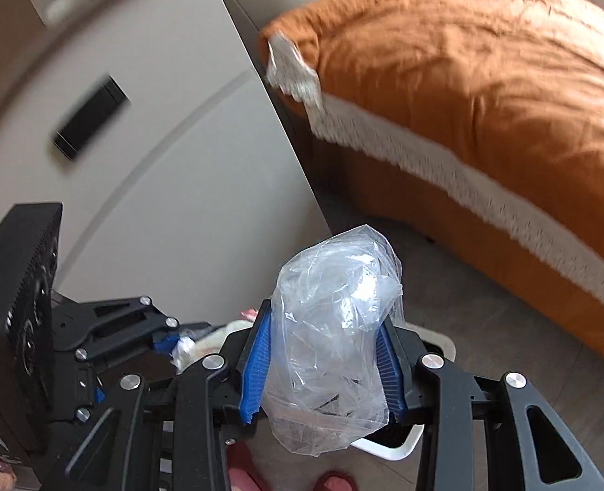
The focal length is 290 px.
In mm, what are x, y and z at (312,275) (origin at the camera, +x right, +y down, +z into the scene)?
(4, 11, 107)

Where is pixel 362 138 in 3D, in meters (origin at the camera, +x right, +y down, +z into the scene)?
(0.101, -0.185, 0.458)

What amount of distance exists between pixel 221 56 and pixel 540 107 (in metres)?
0.40

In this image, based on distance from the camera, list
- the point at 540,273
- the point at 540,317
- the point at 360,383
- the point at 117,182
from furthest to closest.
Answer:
the point at 540,317 > the point at 540,273 > the point at 117,182 > the point at 360,383

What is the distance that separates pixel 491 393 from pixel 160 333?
164 millimetres

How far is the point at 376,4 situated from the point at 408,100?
0.31 metres

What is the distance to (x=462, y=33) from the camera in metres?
0.36

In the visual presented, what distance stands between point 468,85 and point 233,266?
427mm

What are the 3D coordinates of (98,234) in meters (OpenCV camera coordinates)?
(-0.208, -0.010, 0.235)

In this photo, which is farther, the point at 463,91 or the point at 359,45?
the point at 359,45

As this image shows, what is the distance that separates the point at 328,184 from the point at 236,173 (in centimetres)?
47.9

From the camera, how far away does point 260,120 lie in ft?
1.02

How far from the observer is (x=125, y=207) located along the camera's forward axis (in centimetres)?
24.6

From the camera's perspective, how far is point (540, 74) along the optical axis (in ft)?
0.90

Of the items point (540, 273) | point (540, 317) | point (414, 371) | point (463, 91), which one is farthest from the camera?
point (540, 317)

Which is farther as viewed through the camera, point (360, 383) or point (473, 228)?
point (473, 228)

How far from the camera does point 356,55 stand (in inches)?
15.79

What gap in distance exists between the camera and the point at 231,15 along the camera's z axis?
0.41m

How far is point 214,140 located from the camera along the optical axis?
283mm

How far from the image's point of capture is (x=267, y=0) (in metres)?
0.38

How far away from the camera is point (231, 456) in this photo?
562 mm

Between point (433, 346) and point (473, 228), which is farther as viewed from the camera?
point (473, 228)

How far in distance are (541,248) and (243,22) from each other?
65.9 centimetres
